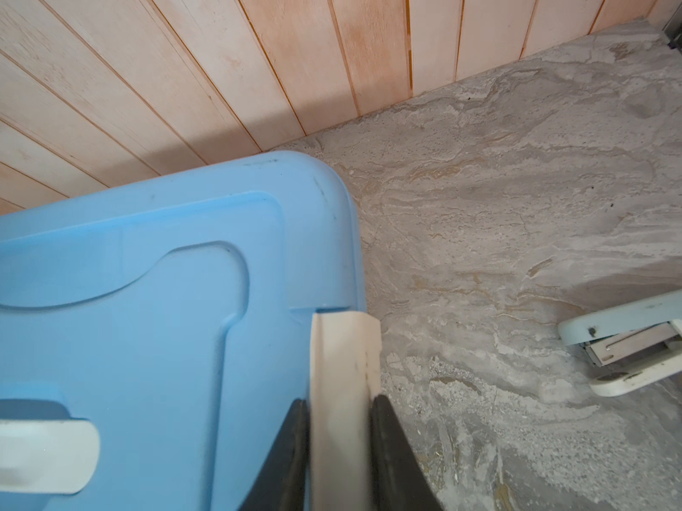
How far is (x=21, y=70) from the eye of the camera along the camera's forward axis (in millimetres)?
256

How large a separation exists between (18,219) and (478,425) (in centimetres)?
34.5

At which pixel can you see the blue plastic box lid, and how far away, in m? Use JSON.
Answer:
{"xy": [125, 288], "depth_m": 0.137}

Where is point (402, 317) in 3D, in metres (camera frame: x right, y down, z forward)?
(0.056, 0.054, 0.267)

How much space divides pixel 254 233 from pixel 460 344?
204 mm

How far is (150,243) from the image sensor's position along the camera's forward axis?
14.0 cm

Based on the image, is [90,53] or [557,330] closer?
[557,330]

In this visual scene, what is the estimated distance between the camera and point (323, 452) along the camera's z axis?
3.22 inches

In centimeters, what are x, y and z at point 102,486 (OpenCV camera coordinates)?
(-9.3, 8.5, 11.2)

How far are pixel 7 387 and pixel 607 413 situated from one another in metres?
0.371

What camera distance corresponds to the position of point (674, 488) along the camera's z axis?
0.633 ft

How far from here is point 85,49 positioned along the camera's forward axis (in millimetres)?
250

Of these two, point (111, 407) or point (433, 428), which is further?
point (433, 428)

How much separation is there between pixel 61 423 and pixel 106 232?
85mm

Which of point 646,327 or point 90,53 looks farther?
point 90,53

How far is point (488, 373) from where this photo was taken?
23.7 cm

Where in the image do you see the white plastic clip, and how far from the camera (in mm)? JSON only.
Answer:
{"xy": [342, 344], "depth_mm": 97}

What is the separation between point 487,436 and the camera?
0.738 ft

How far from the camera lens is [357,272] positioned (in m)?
0.108
